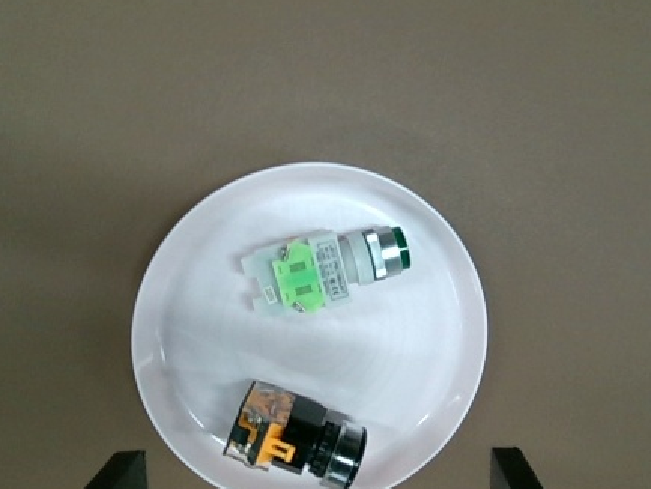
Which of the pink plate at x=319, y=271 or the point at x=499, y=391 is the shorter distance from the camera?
The pink plate at x=319, y=271.
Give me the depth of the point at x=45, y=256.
~30.3 cm.
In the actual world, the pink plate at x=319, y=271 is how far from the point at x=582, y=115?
~17.5 cm.
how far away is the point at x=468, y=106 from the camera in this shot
~31.4 cm.
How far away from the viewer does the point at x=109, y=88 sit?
~29.7 cm.
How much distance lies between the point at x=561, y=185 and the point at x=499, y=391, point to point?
~12.4 cm.
